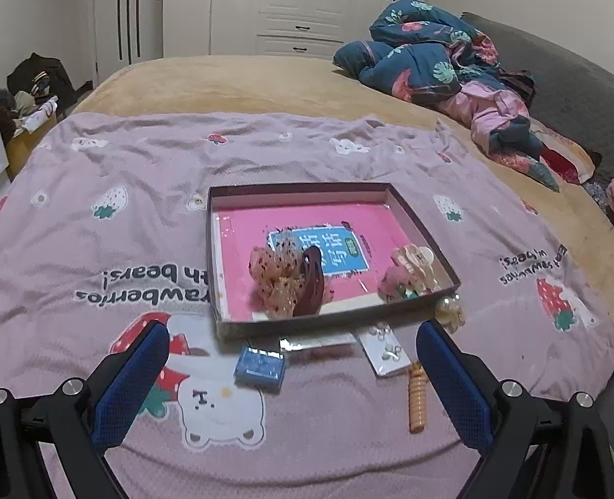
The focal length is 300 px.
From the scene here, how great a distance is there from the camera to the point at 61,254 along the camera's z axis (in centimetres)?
31.2

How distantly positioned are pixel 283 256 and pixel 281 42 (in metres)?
2.559

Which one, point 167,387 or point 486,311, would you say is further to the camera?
point 486,311

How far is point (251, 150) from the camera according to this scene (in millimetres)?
559

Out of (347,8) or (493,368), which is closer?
(493,368)

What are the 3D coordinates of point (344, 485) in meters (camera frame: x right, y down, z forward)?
(0.036, 0.208, 0.207)

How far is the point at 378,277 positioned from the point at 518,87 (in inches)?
67.48

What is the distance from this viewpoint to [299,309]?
1.018ft

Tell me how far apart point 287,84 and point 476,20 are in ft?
5.871

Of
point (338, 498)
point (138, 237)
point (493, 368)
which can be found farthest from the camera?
point (138, 237)

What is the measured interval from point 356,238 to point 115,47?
10.809 feet

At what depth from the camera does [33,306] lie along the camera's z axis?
0.830 ft

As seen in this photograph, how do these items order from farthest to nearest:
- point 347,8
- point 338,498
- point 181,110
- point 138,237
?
1. point 347,8
2. point 181,110
3. point 138,237
4. point 338,498

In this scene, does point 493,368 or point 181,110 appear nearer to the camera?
point 493,368

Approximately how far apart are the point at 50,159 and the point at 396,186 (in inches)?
28.19

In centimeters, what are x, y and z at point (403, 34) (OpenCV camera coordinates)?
(45.5, -97.1, 108.6)

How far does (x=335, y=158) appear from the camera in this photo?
0.586 m

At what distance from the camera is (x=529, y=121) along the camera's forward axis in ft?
2.503

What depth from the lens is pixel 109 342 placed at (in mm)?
259

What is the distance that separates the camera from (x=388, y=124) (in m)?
0.790

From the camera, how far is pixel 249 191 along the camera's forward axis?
442 millimetres

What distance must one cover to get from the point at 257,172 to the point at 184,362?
0.343 meters

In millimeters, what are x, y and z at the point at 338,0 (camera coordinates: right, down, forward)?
(310, -2152, 1977)
